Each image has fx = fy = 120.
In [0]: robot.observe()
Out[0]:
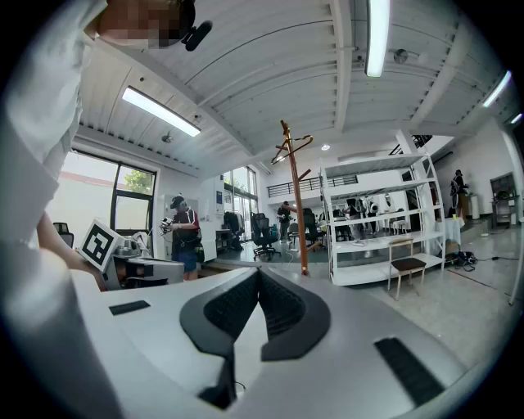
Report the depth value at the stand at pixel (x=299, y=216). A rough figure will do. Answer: ~2 feet
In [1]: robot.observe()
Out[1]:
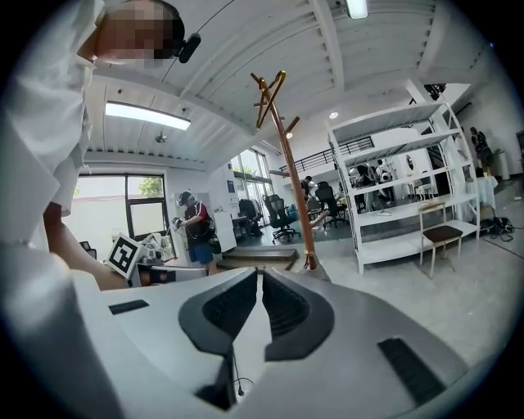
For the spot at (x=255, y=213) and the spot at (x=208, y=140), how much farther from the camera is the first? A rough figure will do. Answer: ~7 feet
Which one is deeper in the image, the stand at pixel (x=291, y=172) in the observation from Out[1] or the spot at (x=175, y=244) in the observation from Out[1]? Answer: the spot at (x=175, y=244) in the observation from Out[1]
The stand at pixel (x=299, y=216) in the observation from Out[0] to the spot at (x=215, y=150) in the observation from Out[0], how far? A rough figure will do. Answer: ~9 feet
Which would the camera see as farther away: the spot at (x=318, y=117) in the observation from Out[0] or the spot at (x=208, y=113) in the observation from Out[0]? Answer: the spot at (x=318, y=117) in the observation from Out[0]
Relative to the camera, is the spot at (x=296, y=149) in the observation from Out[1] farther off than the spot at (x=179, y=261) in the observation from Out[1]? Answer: yes
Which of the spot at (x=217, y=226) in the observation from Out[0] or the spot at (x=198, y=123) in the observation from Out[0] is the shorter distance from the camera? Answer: the spot at (x=198, y=123) in the observation from Out[0]
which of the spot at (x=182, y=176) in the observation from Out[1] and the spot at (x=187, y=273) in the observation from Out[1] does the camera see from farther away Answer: the spot at (x=182, y=176) in the observation from Out[1]
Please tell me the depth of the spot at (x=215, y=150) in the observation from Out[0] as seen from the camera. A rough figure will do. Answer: ~9 feet
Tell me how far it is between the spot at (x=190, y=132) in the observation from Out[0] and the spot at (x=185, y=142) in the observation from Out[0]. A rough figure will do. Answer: ~3 feet
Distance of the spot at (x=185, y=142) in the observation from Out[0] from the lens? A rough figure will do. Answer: ~7 feet
